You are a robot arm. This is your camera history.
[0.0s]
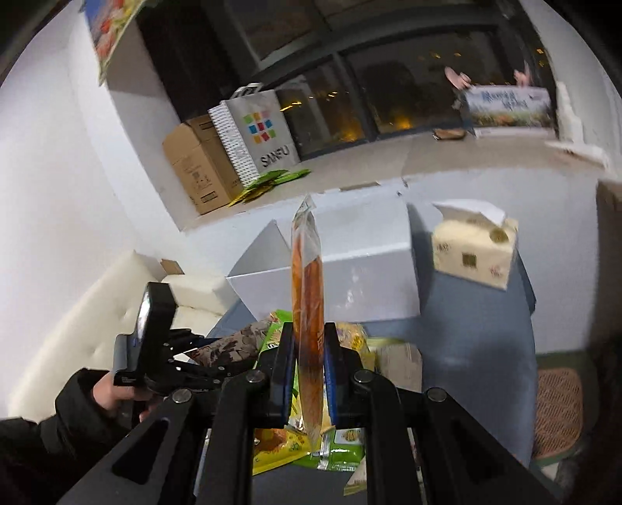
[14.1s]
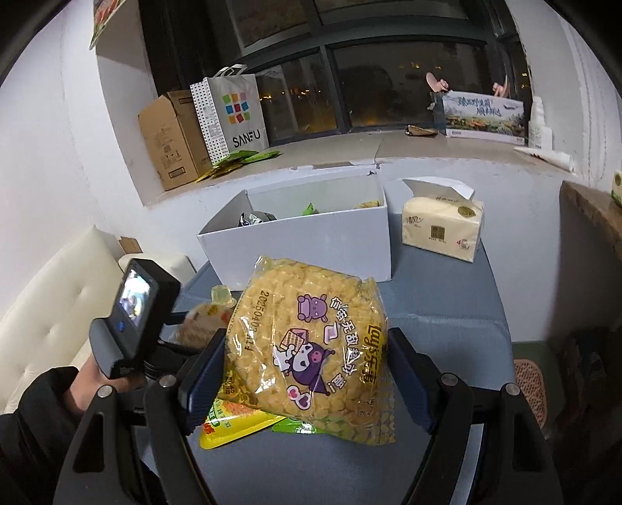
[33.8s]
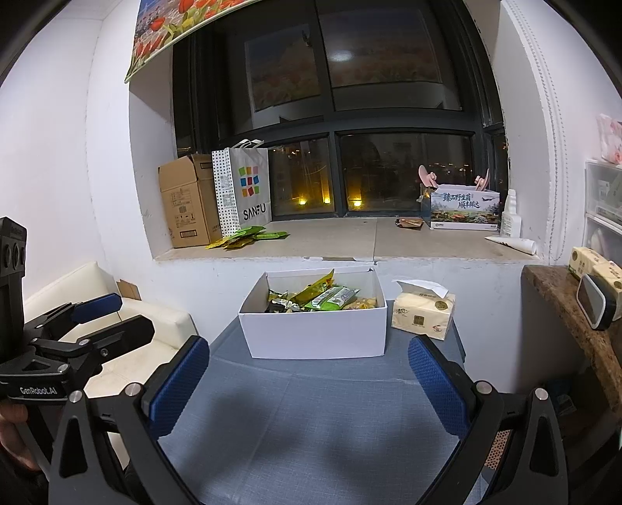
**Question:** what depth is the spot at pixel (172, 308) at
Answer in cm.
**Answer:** 96.5 cm.

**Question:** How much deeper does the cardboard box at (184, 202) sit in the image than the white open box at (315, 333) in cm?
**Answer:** 44.8 cm.

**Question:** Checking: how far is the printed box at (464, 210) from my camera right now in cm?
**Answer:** 73.5 cm.

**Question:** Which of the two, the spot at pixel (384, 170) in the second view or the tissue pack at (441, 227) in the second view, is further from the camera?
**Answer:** The spot at pixel (384, 170) in the second view.

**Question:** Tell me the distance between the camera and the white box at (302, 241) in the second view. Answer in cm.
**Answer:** 31.9 cm.

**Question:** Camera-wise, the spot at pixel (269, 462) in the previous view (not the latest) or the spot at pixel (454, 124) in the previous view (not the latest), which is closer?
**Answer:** The spot at pixel (269, 462) in the previous view (not the latest).

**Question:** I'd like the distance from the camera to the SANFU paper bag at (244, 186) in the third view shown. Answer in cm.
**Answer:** 100.5 cm.

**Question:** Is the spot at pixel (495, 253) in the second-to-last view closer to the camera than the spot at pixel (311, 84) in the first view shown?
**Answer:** Yep.

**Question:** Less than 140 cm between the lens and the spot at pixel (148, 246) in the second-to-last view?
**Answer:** Yep.

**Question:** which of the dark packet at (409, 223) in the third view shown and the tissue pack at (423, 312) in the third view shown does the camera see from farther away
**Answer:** The dark packet.

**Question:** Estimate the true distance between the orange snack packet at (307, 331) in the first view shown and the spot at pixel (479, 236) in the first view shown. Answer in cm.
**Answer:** 29.5 cm.

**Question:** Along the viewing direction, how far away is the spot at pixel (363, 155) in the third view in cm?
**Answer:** 101.2 cm.

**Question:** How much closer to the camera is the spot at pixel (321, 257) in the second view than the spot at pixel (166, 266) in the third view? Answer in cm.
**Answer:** 54.8 cm.

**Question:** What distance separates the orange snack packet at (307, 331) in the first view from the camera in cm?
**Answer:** 10.7 cm.

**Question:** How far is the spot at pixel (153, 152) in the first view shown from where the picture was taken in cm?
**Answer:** 78.3 cm.

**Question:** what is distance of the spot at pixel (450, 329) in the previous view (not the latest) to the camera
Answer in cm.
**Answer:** 24.6 cm.

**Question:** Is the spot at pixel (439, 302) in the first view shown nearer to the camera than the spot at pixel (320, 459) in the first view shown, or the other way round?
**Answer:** The spot at pixel (320, 459) in the first view shown.

